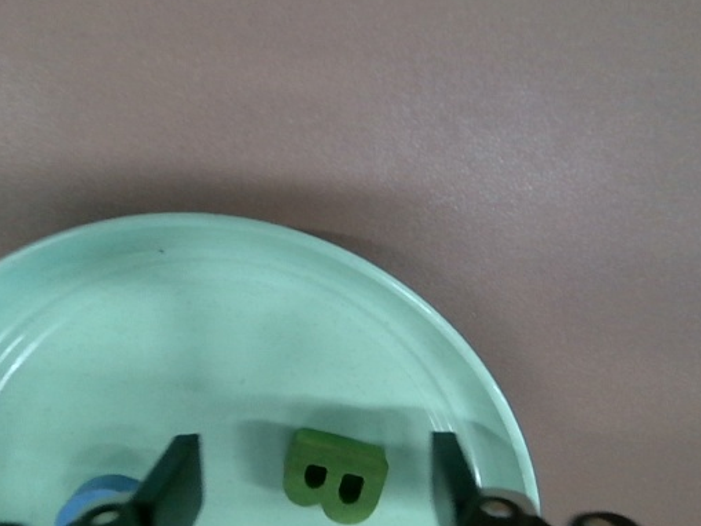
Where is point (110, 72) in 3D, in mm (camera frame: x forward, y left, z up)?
(156, 71, 57)

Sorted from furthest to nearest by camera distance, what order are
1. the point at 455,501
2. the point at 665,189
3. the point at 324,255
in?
the point at 665,189 > the point at 324,255 > the point at 455,501

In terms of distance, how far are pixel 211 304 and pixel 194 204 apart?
3.1 centimetres

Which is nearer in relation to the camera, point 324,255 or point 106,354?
point 324,255

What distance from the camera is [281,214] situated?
6.40 inches

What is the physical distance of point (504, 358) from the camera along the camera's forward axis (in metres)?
0.169

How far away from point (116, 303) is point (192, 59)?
7.6cm

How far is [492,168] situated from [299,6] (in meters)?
0.074

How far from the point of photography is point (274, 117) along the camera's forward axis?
159 millimetres

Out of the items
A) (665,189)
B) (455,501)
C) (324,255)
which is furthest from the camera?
(665,189)

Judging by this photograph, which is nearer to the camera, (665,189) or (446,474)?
(446,474)

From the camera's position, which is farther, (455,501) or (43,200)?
(43,200)

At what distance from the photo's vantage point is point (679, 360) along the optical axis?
6.66 inches

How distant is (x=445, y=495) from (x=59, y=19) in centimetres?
16.9

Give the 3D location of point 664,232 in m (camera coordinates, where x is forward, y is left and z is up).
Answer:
(0.164, -0.097, 0.010)

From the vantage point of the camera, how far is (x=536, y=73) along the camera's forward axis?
158mm

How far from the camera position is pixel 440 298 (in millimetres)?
166

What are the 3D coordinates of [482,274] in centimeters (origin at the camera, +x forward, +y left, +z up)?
(16.5, -4.1, -0.4)

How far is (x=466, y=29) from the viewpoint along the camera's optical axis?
0.156m

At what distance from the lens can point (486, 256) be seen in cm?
16.4

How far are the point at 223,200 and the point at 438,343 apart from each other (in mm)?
77

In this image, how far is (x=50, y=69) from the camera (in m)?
0.156
